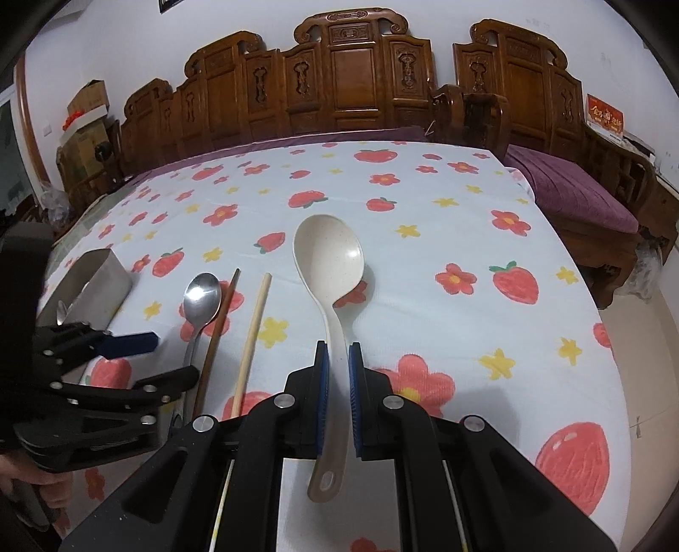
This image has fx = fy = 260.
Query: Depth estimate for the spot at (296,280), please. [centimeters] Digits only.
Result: 22.7
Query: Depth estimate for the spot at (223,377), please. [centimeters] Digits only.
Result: 16.7
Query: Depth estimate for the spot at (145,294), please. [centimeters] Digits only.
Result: 24.2
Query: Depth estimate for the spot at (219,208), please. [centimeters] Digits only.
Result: 35.7
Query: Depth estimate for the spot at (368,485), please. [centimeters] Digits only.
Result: 11.1
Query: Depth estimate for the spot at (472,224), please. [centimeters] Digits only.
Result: 25.9
